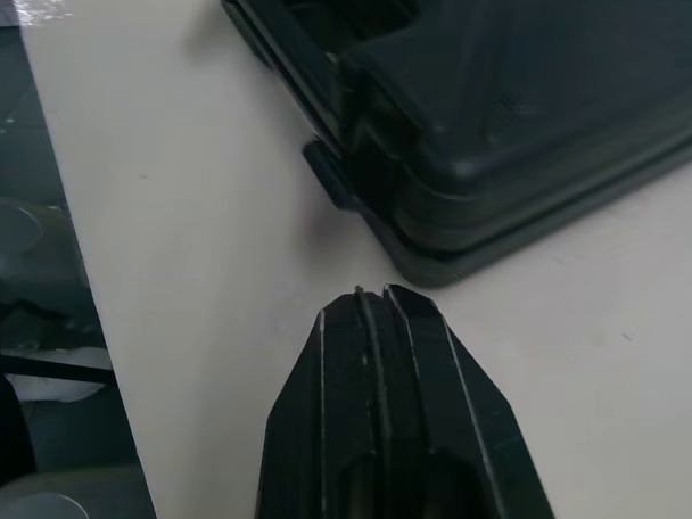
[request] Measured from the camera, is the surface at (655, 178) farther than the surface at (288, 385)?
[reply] Yes.
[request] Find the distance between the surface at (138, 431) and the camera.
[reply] ~140 millimetres.
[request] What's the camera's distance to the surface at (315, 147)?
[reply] ~163 millimetres.
